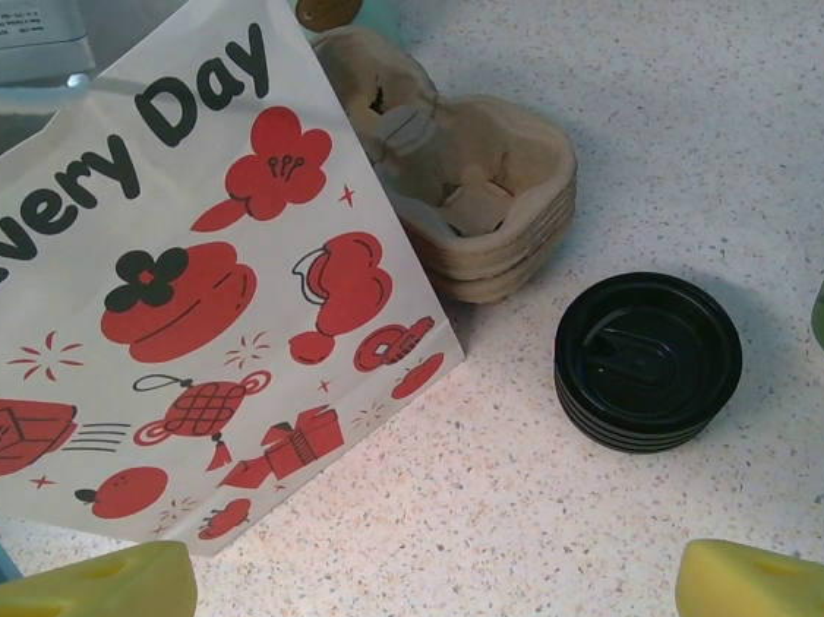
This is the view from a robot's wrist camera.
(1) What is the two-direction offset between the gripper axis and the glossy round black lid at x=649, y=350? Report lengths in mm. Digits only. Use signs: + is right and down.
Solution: [+116, +59]
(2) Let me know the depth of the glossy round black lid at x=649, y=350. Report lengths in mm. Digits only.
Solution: 303
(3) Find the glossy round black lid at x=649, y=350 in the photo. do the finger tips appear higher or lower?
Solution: Lower
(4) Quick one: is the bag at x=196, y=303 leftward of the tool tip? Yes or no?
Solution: Yes
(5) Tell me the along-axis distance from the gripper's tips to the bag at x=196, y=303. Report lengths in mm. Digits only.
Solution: 134
